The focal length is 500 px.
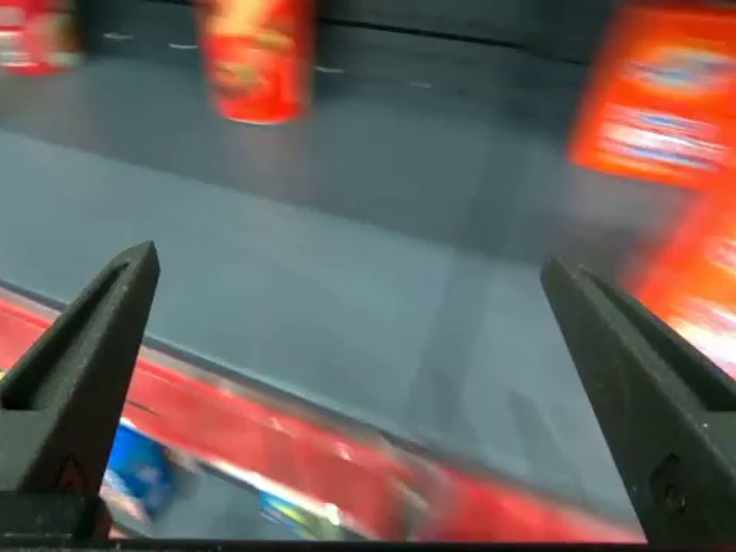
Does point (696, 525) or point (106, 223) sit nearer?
point (696, 525)

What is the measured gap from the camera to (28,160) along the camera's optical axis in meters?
0.33

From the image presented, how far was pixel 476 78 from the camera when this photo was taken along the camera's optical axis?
428 millimetres

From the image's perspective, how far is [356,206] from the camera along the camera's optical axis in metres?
0.32

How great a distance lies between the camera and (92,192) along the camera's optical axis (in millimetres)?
311

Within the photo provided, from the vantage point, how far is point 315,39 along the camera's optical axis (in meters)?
0.44

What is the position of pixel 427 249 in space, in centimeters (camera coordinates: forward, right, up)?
(29.6, 3.4, 1.6)

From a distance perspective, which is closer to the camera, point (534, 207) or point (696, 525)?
point (696, 525)

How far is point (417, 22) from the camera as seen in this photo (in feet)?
1.36

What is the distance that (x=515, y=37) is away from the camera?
40.8 cm

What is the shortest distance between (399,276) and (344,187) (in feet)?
0.29

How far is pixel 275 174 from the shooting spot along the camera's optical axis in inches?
13.44

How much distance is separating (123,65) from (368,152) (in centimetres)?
27.1

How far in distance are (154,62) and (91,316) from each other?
0.46m

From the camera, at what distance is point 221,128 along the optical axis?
382 millimetres

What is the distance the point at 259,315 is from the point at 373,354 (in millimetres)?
61

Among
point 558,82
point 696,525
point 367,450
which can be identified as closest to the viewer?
point 696,525

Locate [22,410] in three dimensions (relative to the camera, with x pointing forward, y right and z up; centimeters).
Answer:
(7.4, -5.5, -2.1)

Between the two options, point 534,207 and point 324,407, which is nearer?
point 324,407

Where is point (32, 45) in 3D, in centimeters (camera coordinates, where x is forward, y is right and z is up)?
(42.7, -30.5, 21.1)

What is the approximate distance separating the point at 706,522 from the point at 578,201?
11.50 inches

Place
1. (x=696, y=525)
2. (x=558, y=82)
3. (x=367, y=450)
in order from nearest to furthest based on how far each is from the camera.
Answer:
(x=696, y=525), (x=367, y=450), (x=558, y=82)

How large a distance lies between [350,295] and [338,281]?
1.2 centimetres
